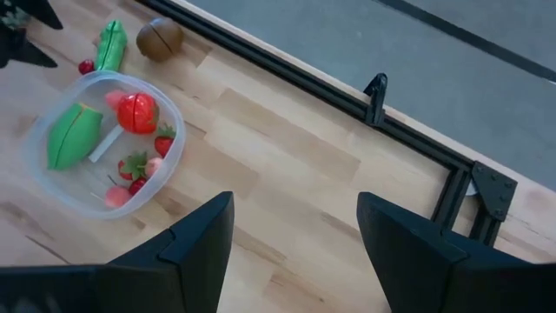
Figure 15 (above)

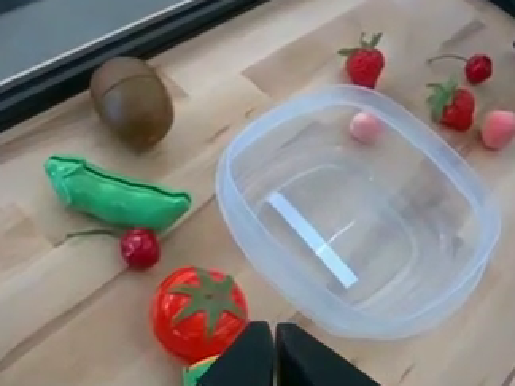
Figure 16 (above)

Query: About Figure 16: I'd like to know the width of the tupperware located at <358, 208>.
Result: 176 millimetres
